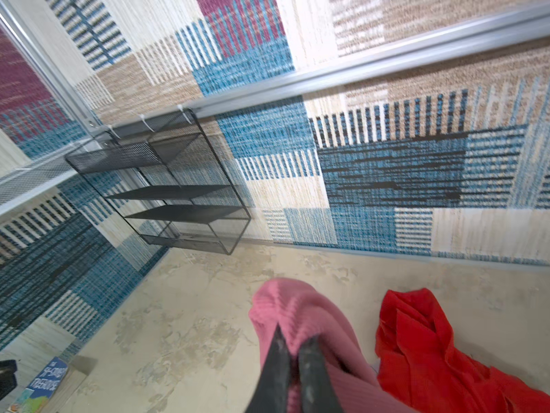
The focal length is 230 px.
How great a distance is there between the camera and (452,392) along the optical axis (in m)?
0.284

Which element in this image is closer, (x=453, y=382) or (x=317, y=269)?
(x=453, y=382)

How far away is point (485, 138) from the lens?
1.076ft

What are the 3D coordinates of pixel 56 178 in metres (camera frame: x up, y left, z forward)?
(0.064, 0.520, 0.600)

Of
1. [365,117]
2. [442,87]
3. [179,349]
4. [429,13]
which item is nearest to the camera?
[429,13]

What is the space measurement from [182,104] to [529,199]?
64.8 centimetres

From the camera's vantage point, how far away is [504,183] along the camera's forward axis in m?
0.352

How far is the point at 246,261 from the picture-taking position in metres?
0.665

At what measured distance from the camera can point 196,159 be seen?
0.638 metres

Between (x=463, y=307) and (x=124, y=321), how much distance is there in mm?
789

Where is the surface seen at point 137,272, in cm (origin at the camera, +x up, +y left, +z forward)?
(-20.9, 46.5, 83.6)

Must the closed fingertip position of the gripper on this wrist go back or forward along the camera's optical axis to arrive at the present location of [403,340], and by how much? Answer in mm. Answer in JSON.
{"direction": "forward", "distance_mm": 248}

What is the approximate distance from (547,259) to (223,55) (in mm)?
684

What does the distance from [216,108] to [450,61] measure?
383 millimetres

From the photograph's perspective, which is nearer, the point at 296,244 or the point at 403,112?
the point at 403,112

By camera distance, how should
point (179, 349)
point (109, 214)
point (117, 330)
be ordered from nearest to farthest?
point (179, 349) < point (117, 330) < point (109, 214)

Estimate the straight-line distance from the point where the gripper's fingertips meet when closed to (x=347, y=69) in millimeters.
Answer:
357

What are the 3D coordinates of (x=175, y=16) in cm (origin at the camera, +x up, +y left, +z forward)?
(30.9, 17.0, 41.3)

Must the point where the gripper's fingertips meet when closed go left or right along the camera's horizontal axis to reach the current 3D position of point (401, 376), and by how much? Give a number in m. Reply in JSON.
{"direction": "right", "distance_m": 0.173}

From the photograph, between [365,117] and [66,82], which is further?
[66,82]

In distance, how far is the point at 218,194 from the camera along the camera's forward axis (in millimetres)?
688

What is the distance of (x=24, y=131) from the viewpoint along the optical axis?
607 millimetres

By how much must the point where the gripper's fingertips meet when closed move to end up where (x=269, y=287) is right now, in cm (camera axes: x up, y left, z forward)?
(1.9, 0.8, 0.0)

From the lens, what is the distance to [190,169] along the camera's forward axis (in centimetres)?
67.3

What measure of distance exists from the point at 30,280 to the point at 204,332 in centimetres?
45.7

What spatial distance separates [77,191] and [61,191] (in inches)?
1.35

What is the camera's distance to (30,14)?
55.0 cm
